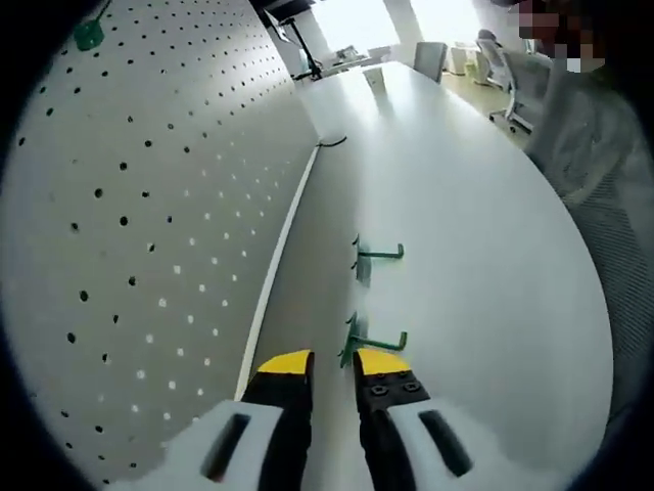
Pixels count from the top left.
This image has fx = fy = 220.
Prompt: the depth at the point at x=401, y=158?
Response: 279 mm, roughly.

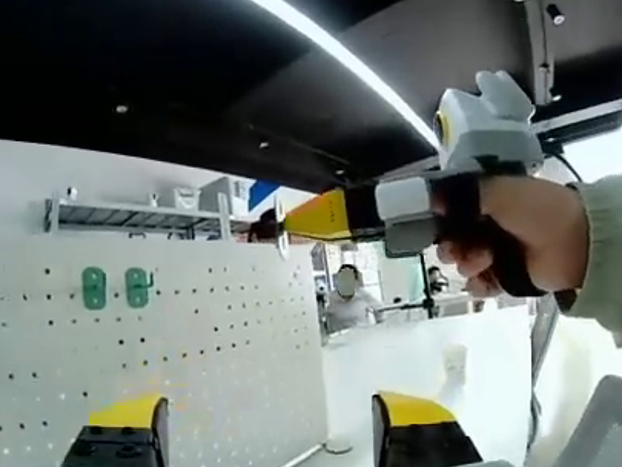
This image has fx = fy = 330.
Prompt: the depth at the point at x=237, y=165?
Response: 3750 mm, roughly.

